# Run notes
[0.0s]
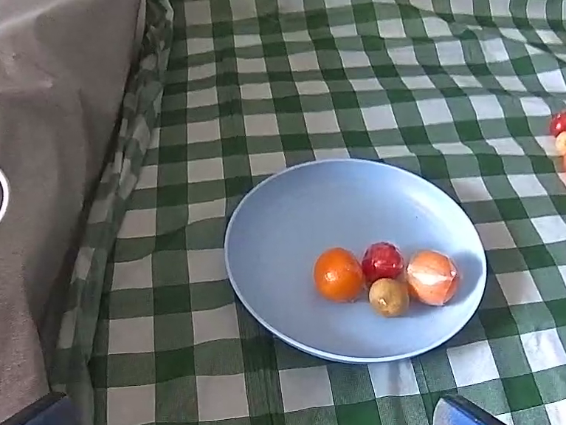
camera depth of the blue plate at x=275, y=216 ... 0.441 m
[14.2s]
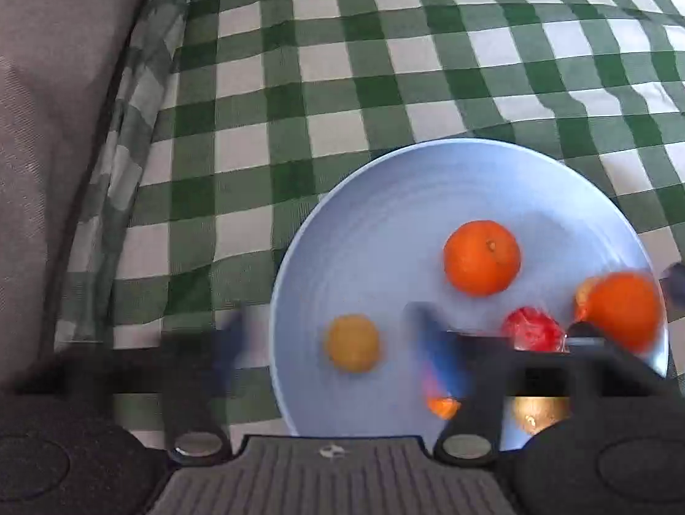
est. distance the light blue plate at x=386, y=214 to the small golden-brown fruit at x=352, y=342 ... 0.067 m
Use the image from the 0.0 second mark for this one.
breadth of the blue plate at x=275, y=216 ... 0.198 m
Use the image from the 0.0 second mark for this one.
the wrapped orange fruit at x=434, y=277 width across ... 0.036 m
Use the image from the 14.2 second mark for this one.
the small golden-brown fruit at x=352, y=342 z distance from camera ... 0.195 m
